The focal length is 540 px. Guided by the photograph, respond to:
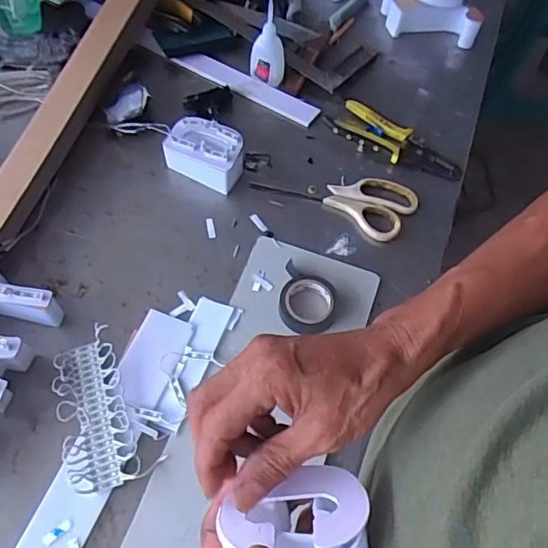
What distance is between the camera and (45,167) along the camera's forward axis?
611 mm

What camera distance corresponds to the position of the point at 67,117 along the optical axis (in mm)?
644

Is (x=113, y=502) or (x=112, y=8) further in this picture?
(x=112, y=8)

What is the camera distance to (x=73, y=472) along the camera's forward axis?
460mm

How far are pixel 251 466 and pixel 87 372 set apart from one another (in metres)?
0.26

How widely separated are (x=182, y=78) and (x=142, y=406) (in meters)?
0.43

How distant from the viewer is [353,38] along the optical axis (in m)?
0.78

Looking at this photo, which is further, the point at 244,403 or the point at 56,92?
the point at 56,92

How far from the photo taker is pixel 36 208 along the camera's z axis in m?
0.59

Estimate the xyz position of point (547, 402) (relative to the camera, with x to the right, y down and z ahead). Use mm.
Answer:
(134, 63, 264)

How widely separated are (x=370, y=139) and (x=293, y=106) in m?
0.11

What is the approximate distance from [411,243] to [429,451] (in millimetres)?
343

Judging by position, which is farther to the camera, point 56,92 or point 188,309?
point 56,92

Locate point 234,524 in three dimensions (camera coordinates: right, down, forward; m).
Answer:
(-0.023, 0.144, 0.310)

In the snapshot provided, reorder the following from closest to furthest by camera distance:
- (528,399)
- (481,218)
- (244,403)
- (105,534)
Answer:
(528,399) < (244,403) < (105,534) < (481,218)

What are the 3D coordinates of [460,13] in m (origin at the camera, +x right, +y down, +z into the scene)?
(0.254, -0.356, 0.737)

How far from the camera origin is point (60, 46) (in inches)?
26.69

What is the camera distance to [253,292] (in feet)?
1.84

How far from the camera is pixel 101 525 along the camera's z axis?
459 millimetres

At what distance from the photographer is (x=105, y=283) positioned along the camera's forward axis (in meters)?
0.56

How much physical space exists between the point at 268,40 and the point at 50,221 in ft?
1.11

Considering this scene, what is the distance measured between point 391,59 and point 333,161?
0.702 feet

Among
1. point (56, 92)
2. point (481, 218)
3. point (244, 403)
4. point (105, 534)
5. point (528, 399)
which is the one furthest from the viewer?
point (481, 218)
